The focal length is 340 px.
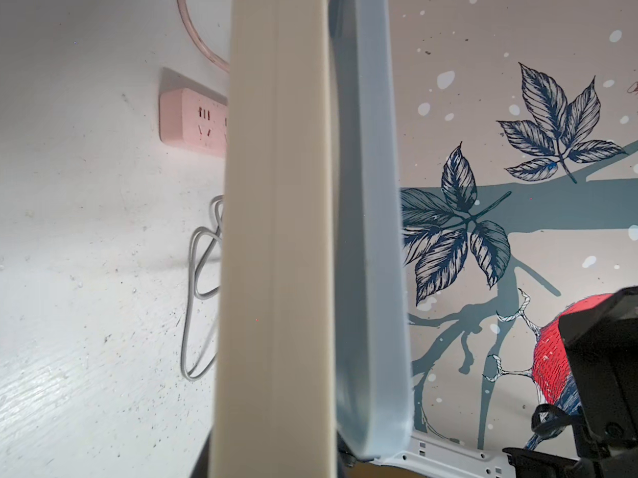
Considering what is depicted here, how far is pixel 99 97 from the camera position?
0.717ft

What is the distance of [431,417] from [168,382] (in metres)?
0.742

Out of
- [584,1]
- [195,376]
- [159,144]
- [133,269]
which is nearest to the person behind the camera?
[133,269]

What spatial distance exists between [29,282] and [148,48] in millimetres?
193

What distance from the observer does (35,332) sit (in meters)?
0.182

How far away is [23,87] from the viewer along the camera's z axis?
170 mm

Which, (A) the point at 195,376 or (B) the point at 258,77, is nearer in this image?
(B) the point at 258,77

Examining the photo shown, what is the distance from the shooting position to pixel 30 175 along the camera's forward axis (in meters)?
0.176

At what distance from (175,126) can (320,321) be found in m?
0.267

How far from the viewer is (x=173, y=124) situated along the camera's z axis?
0.272m

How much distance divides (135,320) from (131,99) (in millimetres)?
164

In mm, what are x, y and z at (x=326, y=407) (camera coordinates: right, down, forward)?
(1, 24, 53)

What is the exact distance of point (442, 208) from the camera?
31.08 inches

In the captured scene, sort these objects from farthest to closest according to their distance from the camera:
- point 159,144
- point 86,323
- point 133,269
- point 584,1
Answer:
point 584,1
point 159,144
point 133,269
point 86,323

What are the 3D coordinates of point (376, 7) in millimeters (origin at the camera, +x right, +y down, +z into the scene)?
(12, -47, 78)

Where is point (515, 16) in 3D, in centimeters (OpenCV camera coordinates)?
(34.8, -38.2, 70.0)

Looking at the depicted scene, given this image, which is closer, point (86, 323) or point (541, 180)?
point (86, 323)

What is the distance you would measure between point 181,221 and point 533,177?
684 mm

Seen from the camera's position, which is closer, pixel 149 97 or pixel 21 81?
pixel 21 81

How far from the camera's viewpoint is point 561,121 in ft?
2.325

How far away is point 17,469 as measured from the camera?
175mm

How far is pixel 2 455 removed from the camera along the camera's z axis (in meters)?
0.167

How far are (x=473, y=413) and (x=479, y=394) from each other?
49 mm
